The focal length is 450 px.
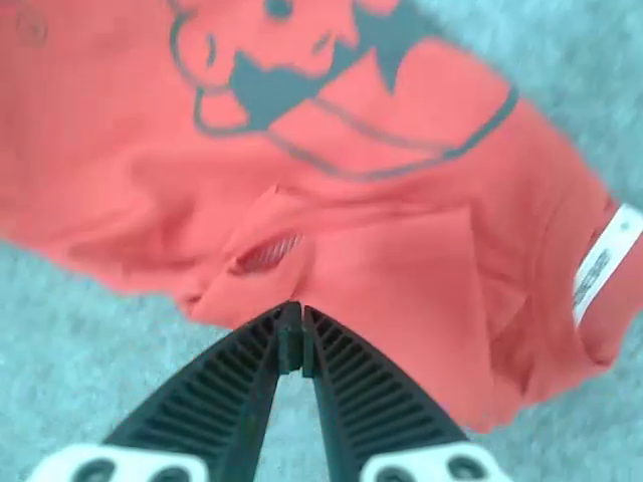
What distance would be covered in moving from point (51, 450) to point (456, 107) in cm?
21.8

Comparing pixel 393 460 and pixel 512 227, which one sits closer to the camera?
pixel 393 460

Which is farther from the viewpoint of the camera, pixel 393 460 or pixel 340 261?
pixel 340 261

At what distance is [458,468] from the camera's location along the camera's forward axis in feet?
0.244

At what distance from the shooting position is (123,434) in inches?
3.18

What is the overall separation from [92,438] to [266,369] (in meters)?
0.135

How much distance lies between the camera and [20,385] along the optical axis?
186mm

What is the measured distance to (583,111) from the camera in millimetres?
178

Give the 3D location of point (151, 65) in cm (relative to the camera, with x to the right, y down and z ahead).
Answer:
(-6.4, -6.2, 16.1)

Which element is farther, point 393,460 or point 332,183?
point 332,183

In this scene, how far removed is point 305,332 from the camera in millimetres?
120

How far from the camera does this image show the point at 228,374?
0.320 ft

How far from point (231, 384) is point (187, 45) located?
0.399 feet

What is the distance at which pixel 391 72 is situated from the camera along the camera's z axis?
16.3 centimetres

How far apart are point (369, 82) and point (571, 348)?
124 mm

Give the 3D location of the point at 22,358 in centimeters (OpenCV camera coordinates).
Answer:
(-12.5, 4.8, 18.3)

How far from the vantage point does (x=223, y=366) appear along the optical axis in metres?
0.101
